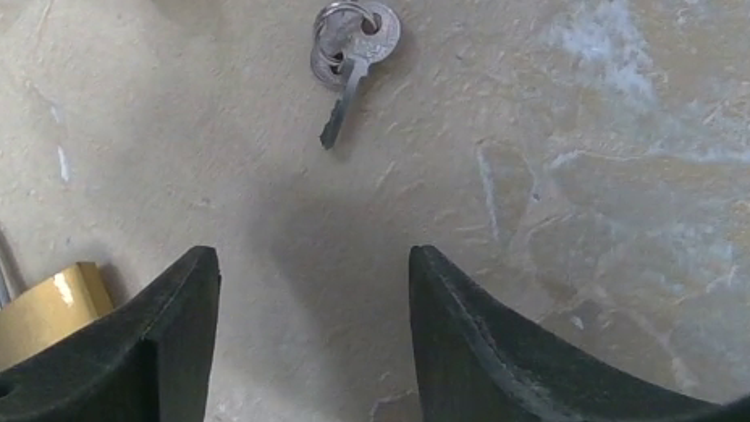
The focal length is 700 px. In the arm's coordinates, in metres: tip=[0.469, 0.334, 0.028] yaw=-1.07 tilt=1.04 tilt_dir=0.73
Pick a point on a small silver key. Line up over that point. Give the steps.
Small silver key: pixel (370, 47)
Spot straight below the gripper: (334, 260)
Gap right in the picture ≈ 0.011 m
Gap up in the picture ≈ 0.047 m
Picture right, in the arm's axes = (cos(yaw), sin(yaw)) = (cos(-1.07), sin(-1.07)) = (0.480, -0.877)
Picture up, in the arm's axes = (-sin(yaw), cos(yaw)) = (0.877, 0.480)
Move = gap right × picture right + gap up × picture up = 0.011 × (0.480, -0.877) + 0.047 × (0.877, 0.480) = (0.046, 0.013) m
New position = tip + move = (0.469, 0.334) + (0.046, 0.013) = (0.515, 0.347) m
Length of the move = √(0.046² + 0.013²) = 0.048 m
Lined up already (within 0.02 m)? 0.048 ≥ 0.02, so no
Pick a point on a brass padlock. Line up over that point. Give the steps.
Brass padlock: pixel (33, 319)
Spot straight below the gripper: (334, 260)
Gap right in the picture ≈ -0.076 m
Gap up in the picture ≈ -0.014 m
Picture right, in the arm's axes = (cos(yaw), sin(yaw)) = (cos(-1.07), sin(-1.07)) = (0.480, -0.877)
Picture up, in the arm's axes = (-sin(yaw), cos(yaw)) = (0.877, 0.480)
Move = gap right × picture right + gap up × picture up = -0.076 × (0.480, -0.877) + (-0.014) × (0.877, 0.480) = (-0.049, 0.060) m
New position = tip + move = (0.469, 0.334) + (-0.049, 0.060) = (0.420, 0.394) m
Length of the move = √((-0.049)² + 0.060²) = 0.077 m
Lined up already (within 0.02 m)? 0.077 ≥ 0.02, so no
